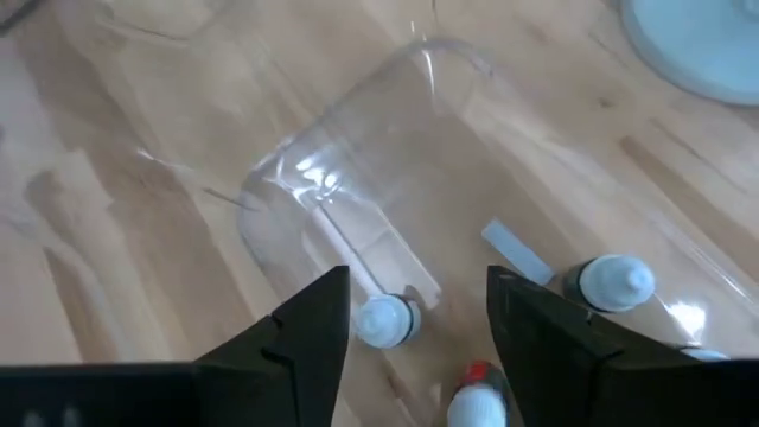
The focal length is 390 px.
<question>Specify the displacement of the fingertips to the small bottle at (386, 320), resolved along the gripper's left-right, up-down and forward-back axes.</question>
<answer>left by 1.1 centimeters / down by 1.9 centimeters / forward by 0.7 centimeters</answer>
